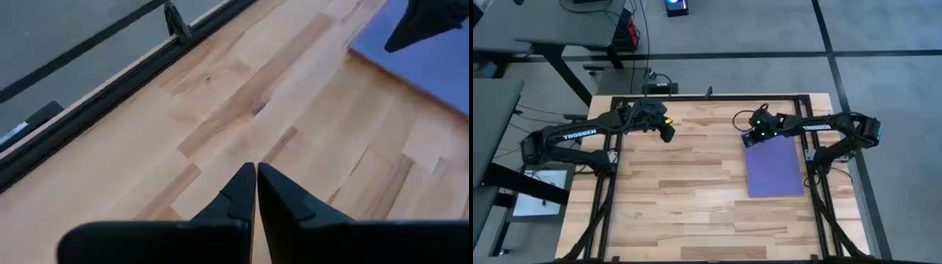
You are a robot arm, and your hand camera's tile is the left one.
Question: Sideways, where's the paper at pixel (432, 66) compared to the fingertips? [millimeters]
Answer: Right by 312 millimeters.

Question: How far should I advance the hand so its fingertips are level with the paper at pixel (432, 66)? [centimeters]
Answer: 30.6 centimeters.

